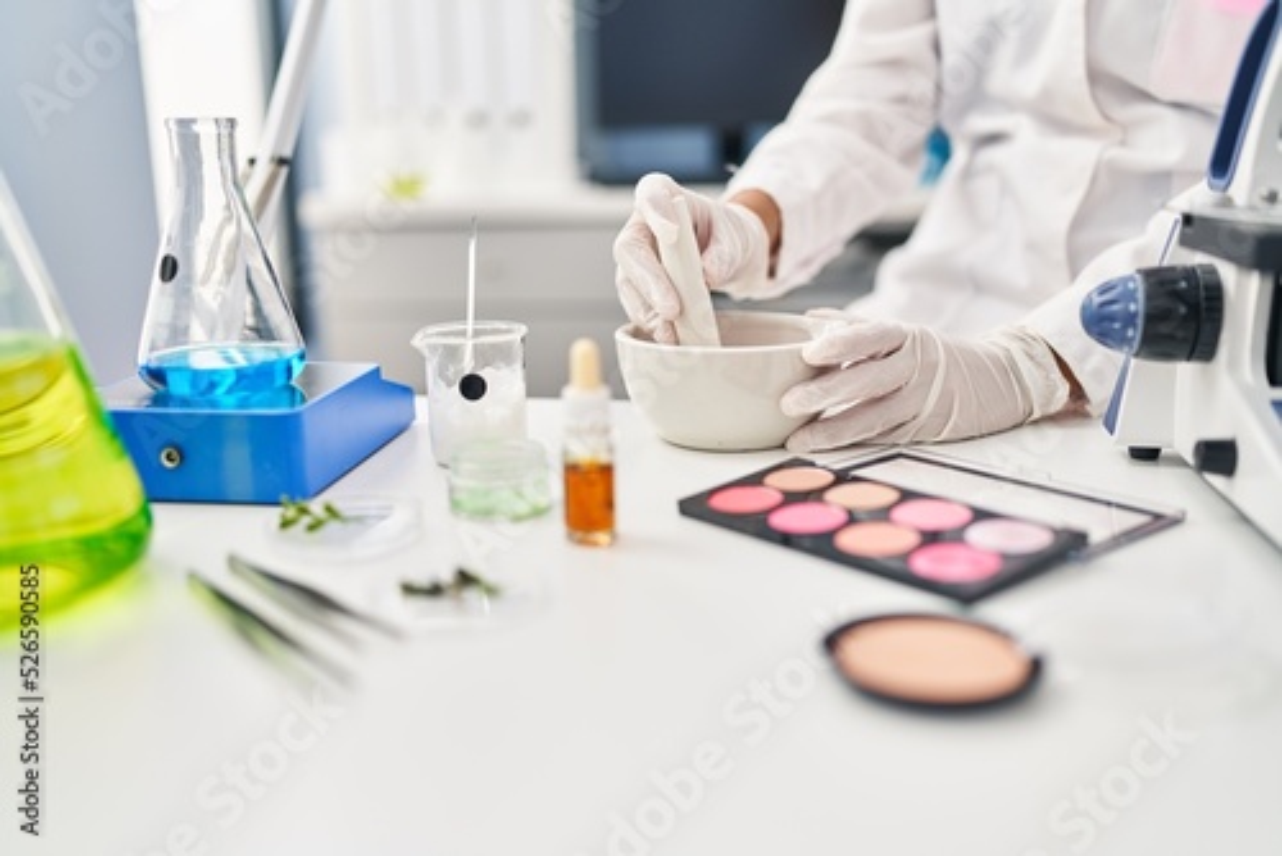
If I'm looking through this camera, how far away is the metal tweezers at x=296, y=606 in millimetres?
Answer:
649 millimetres from the camera.
Okay, how far behind the eyeshadow palette at x=921, y=518 does the white latex glove at x=919, y=385 sit in millimetres?
Answer:
111 millimetres, approximately.
I'd like the distance from the camera to the powder compact lid at x=932, y=659. In millimetres, please.
Answer:
591 millimetres or so.
How far is point x=501, y=406 from me, looking through this camera in millimetres?
Answer:
Close to 795 millimetres.
Which is nearest the camera out of point x=483, y=393 and point x=14, y=485?
Answer:
Pretty sure it's point x=14, y=485.
Where along the depth axis is point x=283, y=424, counting from the camera in millimetres?
Answer:
It's about 737 millimetres away.
